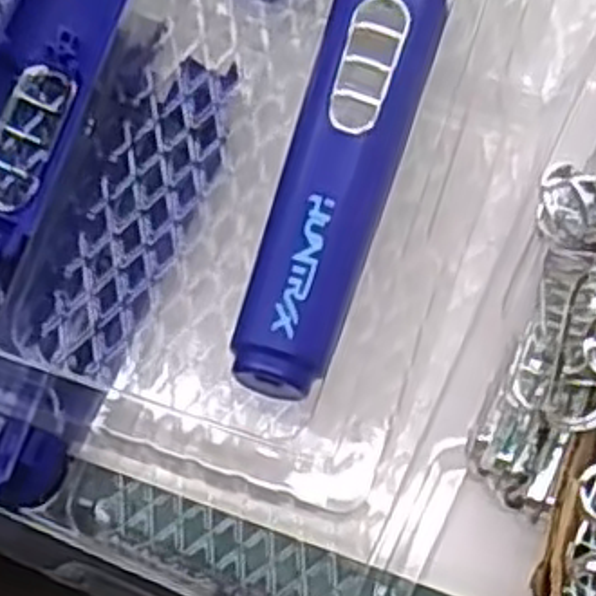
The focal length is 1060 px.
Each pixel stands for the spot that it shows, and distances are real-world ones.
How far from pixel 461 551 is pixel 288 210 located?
0.418ft

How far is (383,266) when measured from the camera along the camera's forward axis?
0.38m

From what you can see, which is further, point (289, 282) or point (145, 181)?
point (145, 181)

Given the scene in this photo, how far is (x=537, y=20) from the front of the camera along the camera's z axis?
0.39m

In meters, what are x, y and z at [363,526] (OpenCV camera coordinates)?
(0.022, 0.077, 0.349)

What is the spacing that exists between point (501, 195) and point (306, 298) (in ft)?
0.30

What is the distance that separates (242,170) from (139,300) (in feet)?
0.19

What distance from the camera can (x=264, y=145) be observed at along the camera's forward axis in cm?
37.4

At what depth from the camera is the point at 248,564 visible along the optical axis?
0.36 metres

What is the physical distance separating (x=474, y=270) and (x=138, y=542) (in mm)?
152

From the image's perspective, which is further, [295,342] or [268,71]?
[268,71]

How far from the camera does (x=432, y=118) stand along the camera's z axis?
38.0 cm

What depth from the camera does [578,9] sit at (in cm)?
39.2

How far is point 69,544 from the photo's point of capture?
1.123 feet

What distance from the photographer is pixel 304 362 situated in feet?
1.09

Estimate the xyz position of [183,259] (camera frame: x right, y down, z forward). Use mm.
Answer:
(-39, -13, 365)

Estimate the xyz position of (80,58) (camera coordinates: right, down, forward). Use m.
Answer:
(-0.075, -0.082, 0.379)

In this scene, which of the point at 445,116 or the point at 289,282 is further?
the point at 445,116

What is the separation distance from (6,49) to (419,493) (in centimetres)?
20.3

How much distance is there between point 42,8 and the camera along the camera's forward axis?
0.37 metres

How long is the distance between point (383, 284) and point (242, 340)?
0.223 feet
